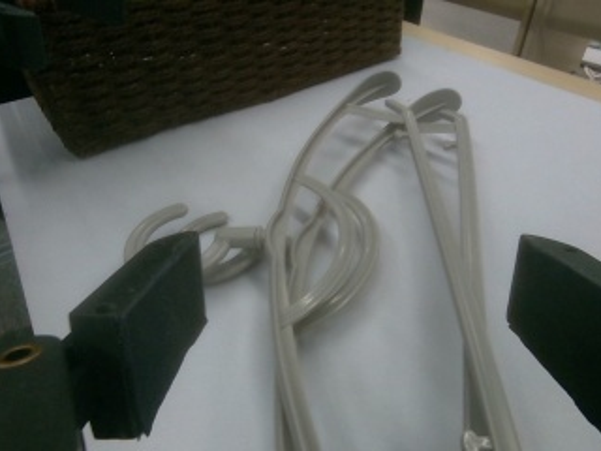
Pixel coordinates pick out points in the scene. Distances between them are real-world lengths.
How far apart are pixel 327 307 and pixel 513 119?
10.90 inches

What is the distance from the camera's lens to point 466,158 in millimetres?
280

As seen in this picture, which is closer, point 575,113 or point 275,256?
point 275,256

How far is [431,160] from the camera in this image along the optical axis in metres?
0.326

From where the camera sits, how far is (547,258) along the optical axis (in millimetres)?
83

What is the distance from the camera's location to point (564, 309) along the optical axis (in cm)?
7.8

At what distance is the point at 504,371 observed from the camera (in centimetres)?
19.4

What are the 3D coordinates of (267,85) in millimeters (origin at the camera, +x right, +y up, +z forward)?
(-32, 138, 404)

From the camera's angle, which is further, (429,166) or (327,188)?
(429,166)

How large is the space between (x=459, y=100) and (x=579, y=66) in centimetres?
212.5

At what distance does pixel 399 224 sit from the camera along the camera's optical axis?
27.3cm

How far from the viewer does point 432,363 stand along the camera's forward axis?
0.654 feet

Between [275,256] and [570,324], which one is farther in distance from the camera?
[275,256]

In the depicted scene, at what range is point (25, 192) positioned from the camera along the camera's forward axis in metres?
0.321

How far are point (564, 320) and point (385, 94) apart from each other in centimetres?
33.6

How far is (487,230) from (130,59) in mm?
298

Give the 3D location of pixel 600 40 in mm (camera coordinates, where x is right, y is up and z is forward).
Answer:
(1055, 652, 1381)

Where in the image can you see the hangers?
(325, 233)
